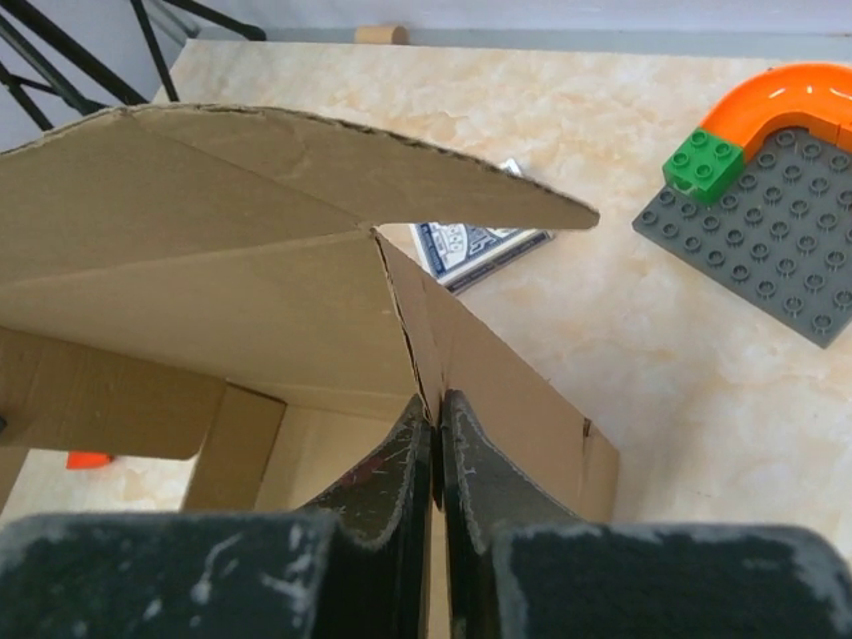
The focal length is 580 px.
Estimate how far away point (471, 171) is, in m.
0.107
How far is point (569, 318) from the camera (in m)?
0.365
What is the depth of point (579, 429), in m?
0.254
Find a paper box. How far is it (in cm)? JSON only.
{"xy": [191, 213], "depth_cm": 12.9}
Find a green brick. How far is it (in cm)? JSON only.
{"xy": [703, 165], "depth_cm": 32.6}
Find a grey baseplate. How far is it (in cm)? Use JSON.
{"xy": [778, 242], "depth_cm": 31.4}
